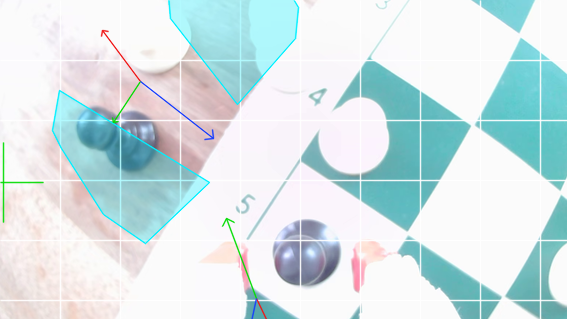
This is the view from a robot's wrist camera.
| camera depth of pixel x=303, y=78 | 126 mm |
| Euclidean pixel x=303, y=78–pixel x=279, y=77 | 7 mm |
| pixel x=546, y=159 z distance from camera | 117 mm |
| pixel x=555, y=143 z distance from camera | 118 mm |
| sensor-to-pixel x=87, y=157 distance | 136 mm |
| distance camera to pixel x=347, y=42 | 129 mm |
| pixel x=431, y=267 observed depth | 119 mm |
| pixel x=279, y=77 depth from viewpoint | 124 mm |
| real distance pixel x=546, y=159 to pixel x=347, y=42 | 72 mm |
